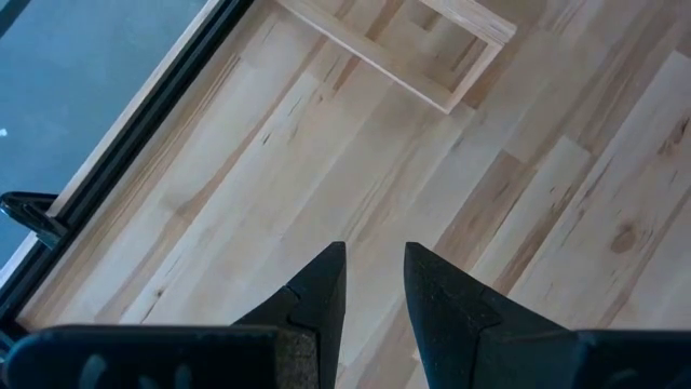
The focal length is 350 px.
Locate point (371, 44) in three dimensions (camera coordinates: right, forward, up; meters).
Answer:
(0.026, 0.379, 0.166)

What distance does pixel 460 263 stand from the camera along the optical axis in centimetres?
36.0

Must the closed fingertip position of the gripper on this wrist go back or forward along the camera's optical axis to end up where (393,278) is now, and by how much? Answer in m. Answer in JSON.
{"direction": "forward", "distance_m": 0.251}

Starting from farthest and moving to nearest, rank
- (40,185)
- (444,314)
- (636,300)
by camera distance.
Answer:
(40,185), (636,300), (444,314)

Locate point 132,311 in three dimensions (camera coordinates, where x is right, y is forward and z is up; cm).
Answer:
(-22.9, 36.8, -12.1)

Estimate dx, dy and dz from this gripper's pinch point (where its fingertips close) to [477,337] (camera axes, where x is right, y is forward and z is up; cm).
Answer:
(1.2, -4.9, -0.5)

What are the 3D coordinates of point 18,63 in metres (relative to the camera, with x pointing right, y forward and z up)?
(-1.270, 1.339, 0.518)

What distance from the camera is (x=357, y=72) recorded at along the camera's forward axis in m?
0.38

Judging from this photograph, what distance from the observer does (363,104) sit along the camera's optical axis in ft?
1.24

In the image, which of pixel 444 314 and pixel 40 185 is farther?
pixel 40 185

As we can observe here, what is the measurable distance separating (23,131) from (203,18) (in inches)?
56.17

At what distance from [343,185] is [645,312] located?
0.33 metres

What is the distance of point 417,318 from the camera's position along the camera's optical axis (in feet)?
0.30

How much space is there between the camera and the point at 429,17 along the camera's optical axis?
384mm

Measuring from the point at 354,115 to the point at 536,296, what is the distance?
266 mm

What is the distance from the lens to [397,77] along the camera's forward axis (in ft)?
1.23

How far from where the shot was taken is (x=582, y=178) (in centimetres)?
36.2

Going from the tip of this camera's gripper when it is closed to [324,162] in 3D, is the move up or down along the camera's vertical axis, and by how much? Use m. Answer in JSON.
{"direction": "up", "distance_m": 0.056}

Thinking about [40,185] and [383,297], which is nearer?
[383,297]

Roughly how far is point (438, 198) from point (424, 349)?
0.29m

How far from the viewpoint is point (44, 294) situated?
0.37 meters

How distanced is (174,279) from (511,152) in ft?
1.25

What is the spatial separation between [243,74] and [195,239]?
0.19 metres

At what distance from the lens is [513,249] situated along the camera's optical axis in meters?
0.36

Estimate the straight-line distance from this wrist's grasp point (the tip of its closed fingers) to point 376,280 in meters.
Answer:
0.26

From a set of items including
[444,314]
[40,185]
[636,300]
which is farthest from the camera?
[40,185]

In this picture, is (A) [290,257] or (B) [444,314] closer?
(B) [444,314]
